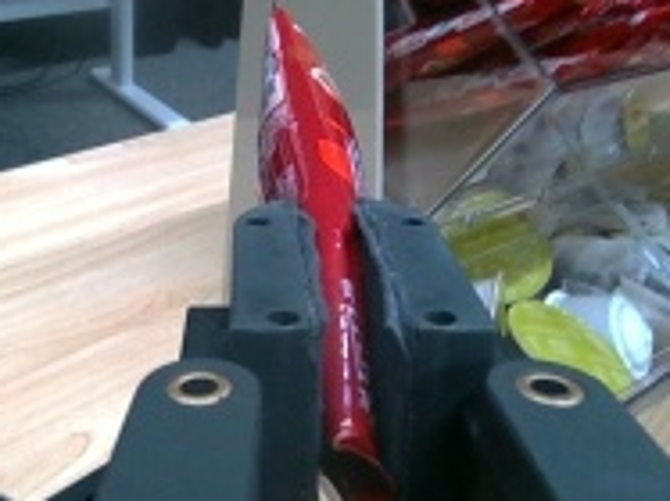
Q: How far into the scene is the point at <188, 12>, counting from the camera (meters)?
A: approximately 2.42 m
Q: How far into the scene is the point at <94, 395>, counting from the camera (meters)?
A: approximately 0.36 m
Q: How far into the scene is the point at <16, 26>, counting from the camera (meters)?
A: approximately 2.15 m
